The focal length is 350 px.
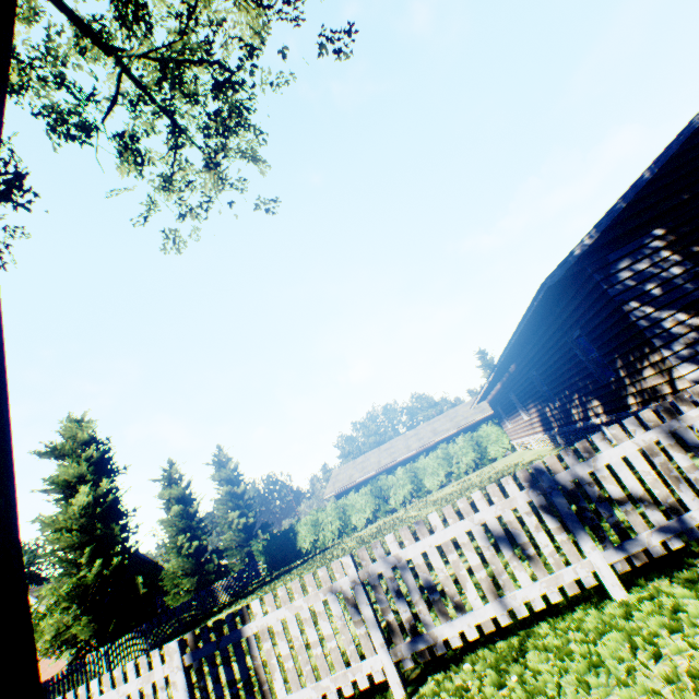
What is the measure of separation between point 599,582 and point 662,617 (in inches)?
44.1

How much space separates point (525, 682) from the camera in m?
3.05

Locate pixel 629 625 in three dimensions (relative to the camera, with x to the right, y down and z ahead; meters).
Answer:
(2.46, 2.42, 3.06)

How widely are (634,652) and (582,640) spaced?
49 centimetres

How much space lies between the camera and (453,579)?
6.36m

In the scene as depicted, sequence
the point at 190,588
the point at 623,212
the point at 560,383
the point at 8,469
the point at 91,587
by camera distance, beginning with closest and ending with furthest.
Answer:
the point at 8,469, the point at 623,212, the point at 560,383, the point at 91,587, the point at 190,588

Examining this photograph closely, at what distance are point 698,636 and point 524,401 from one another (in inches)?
650

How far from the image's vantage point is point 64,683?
12984 millimetres

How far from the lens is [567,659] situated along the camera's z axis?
299 cm

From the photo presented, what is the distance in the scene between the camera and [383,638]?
384 centimetres

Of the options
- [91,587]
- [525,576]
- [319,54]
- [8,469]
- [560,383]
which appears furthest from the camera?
[91,587]

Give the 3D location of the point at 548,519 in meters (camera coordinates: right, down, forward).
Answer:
(2.19, 1.86, 3.84)

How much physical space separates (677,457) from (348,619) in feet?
22.4

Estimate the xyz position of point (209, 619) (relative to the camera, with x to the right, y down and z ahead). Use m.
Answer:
(-7.45, 14.36, 18.56)

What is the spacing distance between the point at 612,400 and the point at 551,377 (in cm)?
321

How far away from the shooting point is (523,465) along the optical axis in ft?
51.9

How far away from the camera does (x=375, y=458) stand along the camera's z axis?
34.2 meters

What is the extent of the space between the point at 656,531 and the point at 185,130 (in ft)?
45.5

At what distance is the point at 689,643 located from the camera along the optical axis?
2.58 metres

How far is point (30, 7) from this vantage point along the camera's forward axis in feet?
26.4

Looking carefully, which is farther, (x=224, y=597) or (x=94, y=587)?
(x=224, y=597)

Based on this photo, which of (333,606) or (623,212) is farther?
(623,212)

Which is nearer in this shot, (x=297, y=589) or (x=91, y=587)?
(x=297, y=589)
